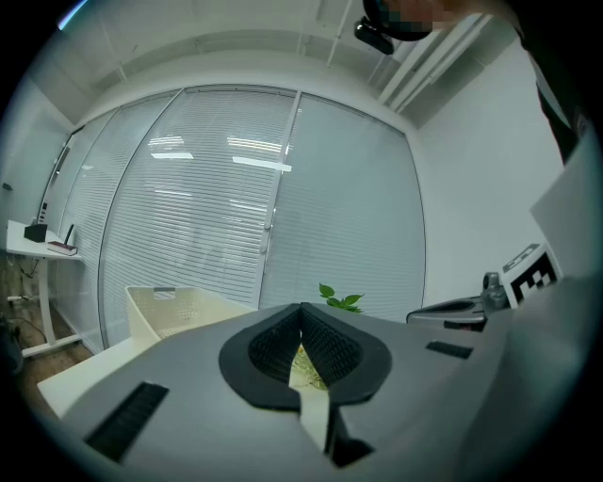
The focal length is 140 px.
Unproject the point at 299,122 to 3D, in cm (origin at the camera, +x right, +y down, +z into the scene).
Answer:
(-0.9, -78.3, 81.6)

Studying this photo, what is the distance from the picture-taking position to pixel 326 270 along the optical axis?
0.683 metres

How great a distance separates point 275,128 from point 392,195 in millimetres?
892

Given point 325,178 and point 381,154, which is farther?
point 381,154

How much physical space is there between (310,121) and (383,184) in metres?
0.675

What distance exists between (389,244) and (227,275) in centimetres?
90.1

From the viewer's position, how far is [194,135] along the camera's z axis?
66.3 centimetres

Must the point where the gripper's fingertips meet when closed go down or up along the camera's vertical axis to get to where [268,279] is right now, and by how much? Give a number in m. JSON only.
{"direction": "down", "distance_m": 0.138}

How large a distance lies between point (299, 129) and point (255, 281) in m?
0.947

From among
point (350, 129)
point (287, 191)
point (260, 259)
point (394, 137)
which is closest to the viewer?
point (260, 259)

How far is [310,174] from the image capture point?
755 mm

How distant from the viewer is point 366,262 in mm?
733

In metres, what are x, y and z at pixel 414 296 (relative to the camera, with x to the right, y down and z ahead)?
(0.766, 0.398, 0.768)

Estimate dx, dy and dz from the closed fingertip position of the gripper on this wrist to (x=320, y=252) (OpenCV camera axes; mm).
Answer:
(92, 23, 582)

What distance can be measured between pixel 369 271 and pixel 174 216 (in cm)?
107.0

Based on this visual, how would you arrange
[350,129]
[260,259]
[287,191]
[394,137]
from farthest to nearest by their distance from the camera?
[394,137] → [350,129] → [287,191] → [260,259]

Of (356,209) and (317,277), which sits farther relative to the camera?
(356,209)

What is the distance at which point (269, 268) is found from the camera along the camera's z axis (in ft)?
2.078

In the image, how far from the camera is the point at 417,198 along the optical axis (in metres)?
0.918

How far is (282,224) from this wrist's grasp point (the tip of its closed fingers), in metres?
0.588

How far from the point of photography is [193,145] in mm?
652

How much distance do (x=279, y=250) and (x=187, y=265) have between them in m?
0.445

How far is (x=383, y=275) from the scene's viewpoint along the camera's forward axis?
0.741 metres

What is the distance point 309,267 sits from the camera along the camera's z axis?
66.9 cm

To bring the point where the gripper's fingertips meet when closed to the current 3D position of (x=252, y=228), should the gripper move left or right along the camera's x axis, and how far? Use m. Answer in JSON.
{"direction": "left", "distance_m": 0.230}

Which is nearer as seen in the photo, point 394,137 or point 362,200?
point 362,200

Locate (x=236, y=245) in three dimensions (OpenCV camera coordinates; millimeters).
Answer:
(-295, 36, 617)
